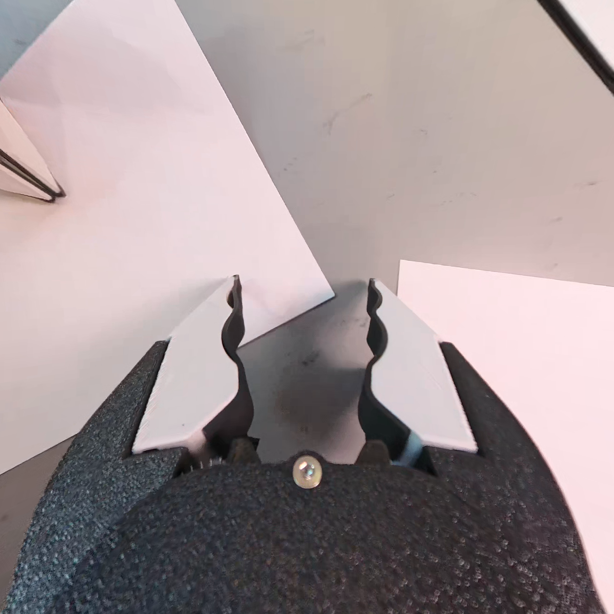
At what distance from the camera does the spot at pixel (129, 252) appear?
I'd estimate 15.6cm.
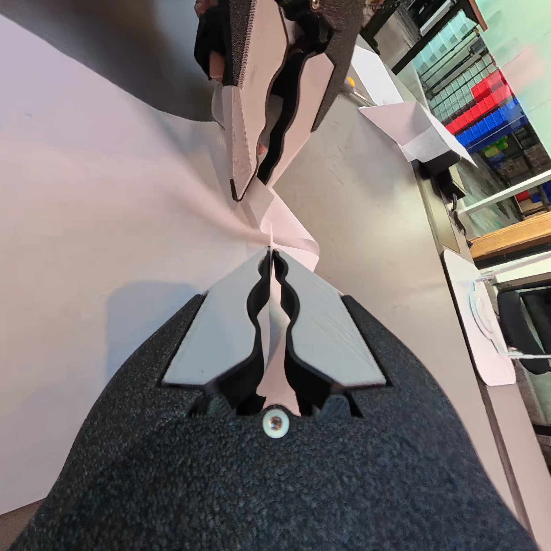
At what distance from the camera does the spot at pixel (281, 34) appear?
I'd estimate 12.5cm.
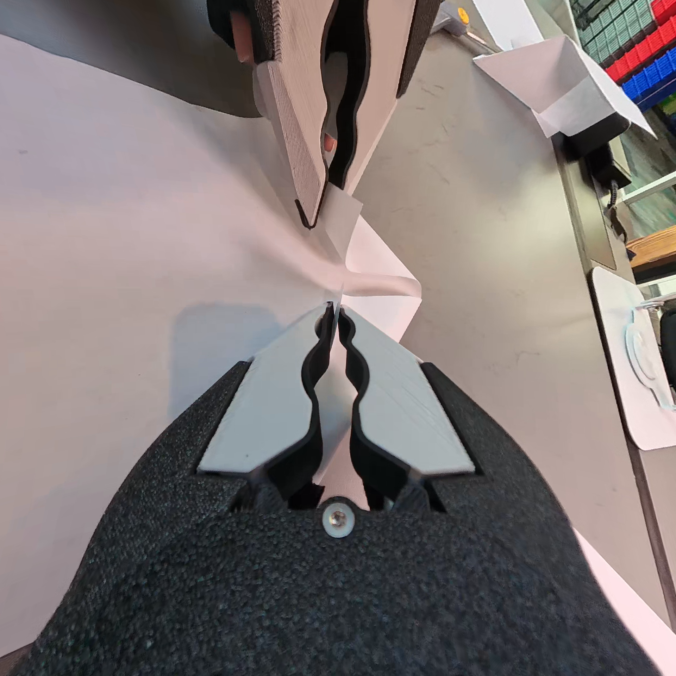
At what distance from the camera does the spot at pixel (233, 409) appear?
I'd estimate 7.9cm.
